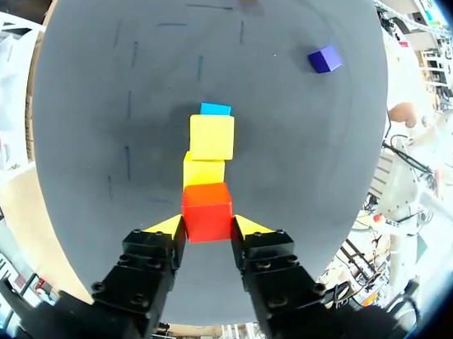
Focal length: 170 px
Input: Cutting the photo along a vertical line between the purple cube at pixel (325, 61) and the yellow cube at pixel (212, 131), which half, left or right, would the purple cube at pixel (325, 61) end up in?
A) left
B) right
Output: B)
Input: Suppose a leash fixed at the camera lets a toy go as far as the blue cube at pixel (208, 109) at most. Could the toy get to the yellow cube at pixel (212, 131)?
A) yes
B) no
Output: A)
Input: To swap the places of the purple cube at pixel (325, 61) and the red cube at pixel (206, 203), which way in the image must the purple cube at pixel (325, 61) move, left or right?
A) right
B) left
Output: B)
